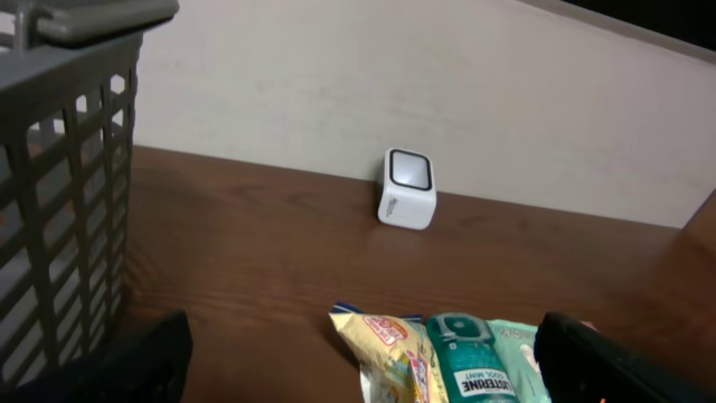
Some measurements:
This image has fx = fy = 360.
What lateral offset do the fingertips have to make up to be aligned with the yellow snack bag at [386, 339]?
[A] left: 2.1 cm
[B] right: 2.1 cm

B

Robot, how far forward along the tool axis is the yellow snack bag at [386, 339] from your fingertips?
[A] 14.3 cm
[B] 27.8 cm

A

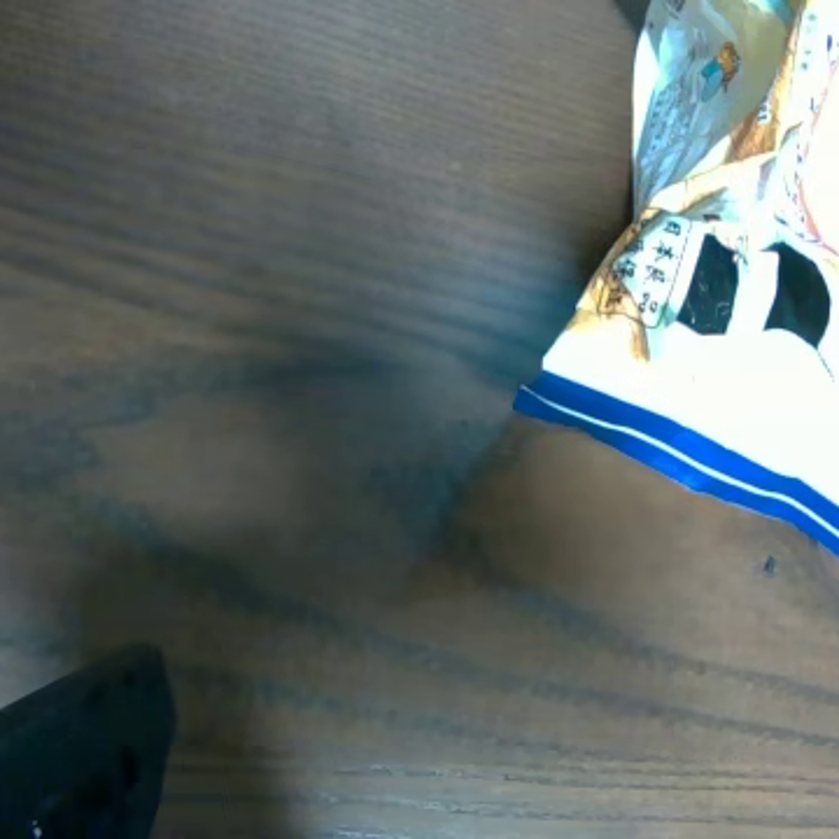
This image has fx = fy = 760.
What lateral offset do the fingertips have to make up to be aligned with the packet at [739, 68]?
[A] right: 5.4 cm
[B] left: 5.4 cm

A

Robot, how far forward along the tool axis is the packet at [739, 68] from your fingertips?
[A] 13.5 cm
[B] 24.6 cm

A

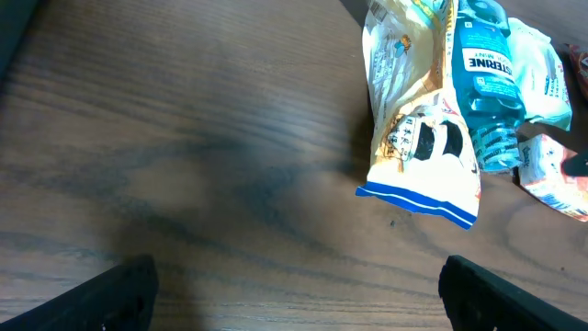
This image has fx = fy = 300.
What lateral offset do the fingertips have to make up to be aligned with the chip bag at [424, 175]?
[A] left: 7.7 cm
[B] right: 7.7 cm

B

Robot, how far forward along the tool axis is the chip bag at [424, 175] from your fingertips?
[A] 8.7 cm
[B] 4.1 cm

A

